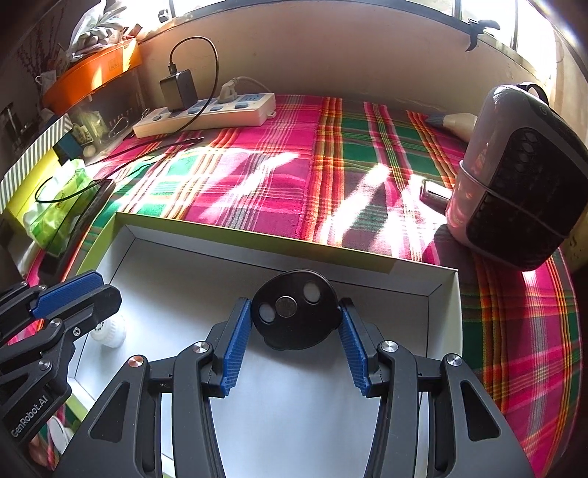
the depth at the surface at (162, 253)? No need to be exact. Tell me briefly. The depth of the surface at (162, 253) is 155 millimetres.
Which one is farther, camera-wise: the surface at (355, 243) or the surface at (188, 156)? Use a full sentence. When the surface at (355, 243) and the surface at (188, 156) are compared by camera distance, the farther is the surface at (188, 156).
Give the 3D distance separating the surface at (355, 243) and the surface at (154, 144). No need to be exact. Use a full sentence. Taking depth into account, the surface at (355, 243) and the surface at (154, 144) are 328 millimetres apart.
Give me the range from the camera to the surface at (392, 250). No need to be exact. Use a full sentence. Along the camera's viewing axis, the surface at (392, 250) is 149 millimetres out.
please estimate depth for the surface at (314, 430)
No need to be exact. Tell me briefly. The surface at (314, 430) is at a depth of 89 millimetres.
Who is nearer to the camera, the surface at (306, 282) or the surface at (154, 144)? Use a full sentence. Comparing the surface at (306, 282) and the surface at (154, 144), the smaller distance from the camera belongs to the surface at (306, 282).
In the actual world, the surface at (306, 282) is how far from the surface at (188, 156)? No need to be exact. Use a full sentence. The real-world distance between the surface at (306, 282) and the surface at (188, 156) is approximately 220 millimetres.
